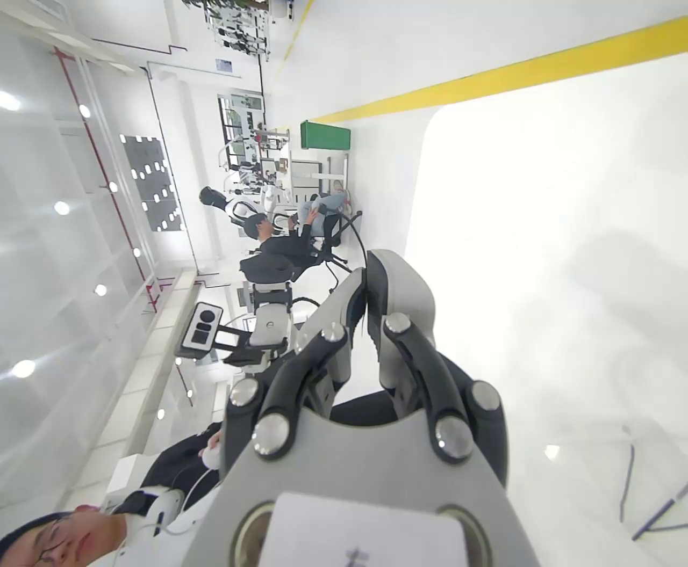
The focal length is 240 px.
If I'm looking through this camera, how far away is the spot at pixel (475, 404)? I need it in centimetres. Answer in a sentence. The spot at pixel (475, 404) is at a depth of 6.7 cm.
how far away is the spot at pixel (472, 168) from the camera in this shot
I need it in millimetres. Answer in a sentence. The camera is separated from the spot at pixel (472, 168) by 350 mm.
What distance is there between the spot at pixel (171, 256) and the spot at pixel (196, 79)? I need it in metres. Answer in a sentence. The distance from the spot at pixel (171, 256) to the spot at pixel (196, 79) is 4.645 m.
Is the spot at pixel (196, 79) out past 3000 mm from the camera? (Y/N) Y
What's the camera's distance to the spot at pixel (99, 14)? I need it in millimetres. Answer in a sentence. The range from the camera to the spot at pixel (99, 14) is 4618 mm.
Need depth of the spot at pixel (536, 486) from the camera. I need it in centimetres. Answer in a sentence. From the viewpoint of this photo, the spot at pixel (536, 486) is 30.7 cm away.
